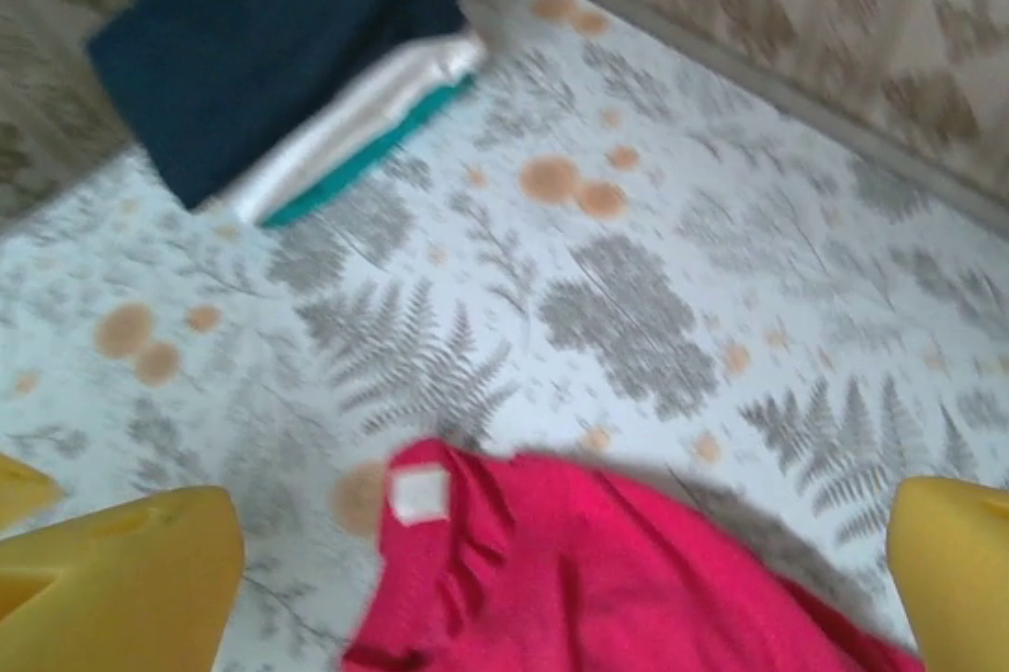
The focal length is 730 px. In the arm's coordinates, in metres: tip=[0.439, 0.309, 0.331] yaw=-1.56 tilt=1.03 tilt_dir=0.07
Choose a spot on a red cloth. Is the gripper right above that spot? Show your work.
Red cloth: at (561, 576)
Where the gripper would land: (620, 666)
Error right in the picture: about -0.027 m
Error up in the picture: about 0.039 m
Picture right, in the arm's axes = (cos(yaw), sin(yaw)) = (cos(-1.56), sin(-1.56)) = (0.011, -1.000)
Picture up, in the arm's axes = (-sin(yaw), cos(yaw)) = (1.000, 0.011)
Move = error right * picture right + error up * picture up = -0.027 * (0.011, -1.000) + 0.039 * (1.000, 0.011) = (0.039, 0.027) m
Target = tip + move = (0.439, 0.309) + (0.039, 0.027) = (0.478, 0.336) m
Length of the move = sqrt(0.039^2 + 0.027^2) = 0.047 m
Lined up (within 0.02 m)? 0.047 >= 0.02, so no
